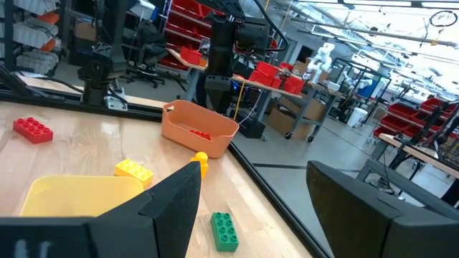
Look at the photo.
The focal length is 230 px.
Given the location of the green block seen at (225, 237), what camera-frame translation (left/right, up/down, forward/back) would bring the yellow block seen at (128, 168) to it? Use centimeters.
Right 17.8 cm / down 9.7 cm / back 5.8 cm.
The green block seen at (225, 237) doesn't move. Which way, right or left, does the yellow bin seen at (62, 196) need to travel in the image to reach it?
Right.
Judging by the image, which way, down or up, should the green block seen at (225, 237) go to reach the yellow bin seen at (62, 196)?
Up.
